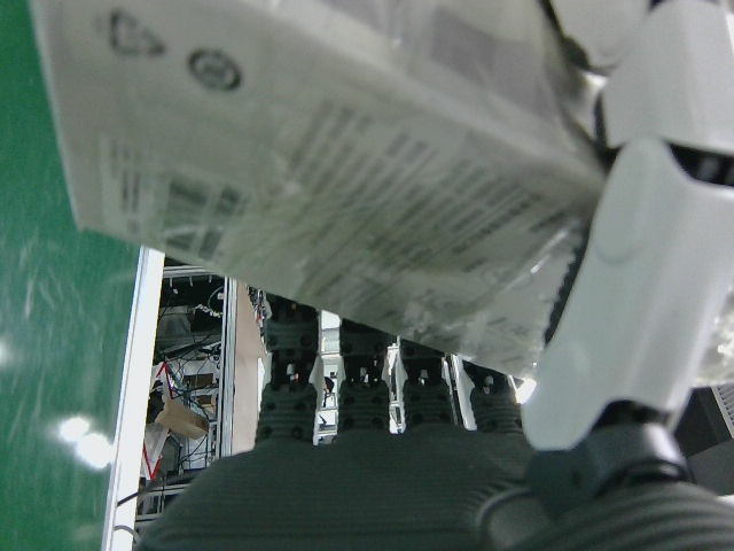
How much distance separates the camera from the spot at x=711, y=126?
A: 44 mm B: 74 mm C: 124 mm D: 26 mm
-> B: 74 mm
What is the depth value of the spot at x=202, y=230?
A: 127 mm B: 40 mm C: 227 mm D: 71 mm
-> A: 127 mm
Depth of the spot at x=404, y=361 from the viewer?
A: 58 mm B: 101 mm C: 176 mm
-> C: 176 mm
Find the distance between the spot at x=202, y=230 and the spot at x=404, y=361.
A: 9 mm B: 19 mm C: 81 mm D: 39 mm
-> C: 81 mm
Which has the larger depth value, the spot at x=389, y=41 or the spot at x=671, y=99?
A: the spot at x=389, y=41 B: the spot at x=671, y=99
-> A: the spot at x=389, y=41
